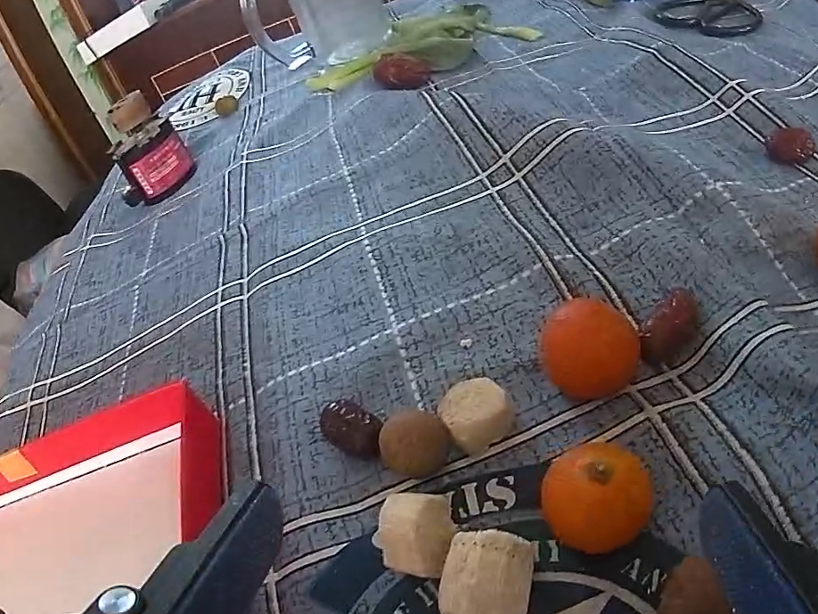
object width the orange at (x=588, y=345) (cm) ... 3.2
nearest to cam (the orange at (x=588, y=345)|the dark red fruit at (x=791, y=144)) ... orange
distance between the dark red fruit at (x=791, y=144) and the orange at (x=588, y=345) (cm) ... 16.9
